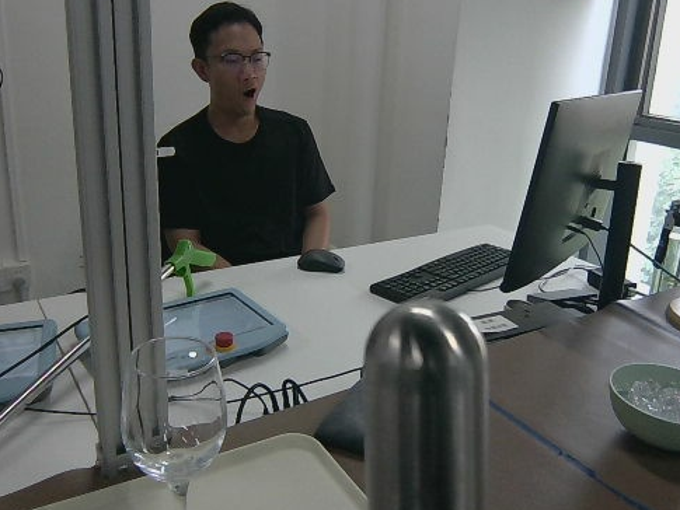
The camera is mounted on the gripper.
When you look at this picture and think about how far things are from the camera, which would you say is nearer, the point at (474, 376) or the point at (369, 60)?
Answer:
the point at (474, 376)
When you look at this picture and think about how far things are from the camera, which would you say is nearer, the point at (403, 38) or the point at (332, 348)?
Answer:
the point at (332, 348)
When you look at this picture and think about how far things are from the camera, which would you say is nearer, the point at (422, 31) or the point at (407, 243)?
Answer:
the point at (407, 243)
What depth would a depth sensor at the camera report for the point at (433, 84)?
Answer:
about 239 cm
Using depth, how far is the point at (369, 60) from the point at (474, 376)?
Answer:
about 258 cm
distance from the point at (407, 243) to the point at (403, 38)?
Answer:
about 111 cm
